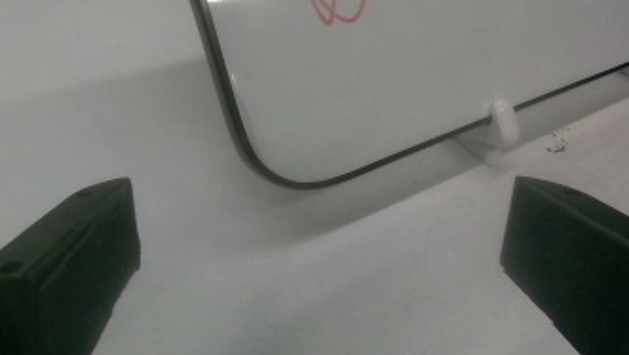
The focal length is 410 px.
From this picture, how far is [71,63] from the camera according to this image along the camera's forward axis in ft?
0.84

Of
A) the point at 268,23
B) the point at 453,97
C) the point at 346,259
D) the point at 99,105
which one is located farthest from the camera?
the point at 99,105

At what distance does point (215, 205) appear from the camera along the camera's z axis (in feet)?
0.63

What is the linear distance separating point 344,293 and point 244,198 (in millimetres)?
65

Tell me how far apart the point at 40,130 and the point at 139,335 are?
13.7 cm

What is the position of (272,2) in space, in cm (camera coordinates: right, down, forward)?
(-1.6, -6.8, 15.7)

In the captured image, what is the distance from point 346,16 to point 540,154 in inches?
5.63

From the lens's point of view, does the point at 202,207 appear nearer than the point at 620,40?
Yes

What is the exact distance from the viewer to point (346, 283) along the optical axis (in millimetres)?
171

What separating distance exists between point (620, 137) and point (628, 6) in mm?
83

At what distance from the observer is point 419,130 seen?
7.65 inches

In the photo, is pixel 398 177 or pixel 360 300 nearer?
pixel 360 300

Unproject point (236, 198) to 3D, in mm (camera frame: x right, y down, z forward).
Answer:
(-38, 10, 196)

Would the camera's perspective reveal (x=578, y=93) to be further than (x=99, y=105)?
Yes

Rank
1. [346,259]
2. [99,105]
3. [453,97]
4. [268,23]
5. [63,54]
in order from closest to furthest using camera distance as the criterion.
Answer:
[268,23] < [346,259] < [453,97] < [99,105] < [63,54]

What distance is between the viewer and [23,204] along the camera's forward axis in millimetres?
179

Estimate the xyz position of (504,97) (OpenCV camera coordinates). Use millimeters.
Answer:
(97, -41, 219)

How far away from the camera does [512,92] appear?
22.1 cm

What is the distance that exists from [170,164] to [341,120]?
3.64 inches

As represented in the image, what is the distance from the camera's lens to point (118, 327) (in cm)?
14.6

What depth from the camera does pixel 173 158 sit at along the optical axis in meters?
0.21

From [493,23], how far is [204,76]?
0.556 ft

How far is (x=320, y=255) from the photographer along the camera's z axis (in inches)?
7.05
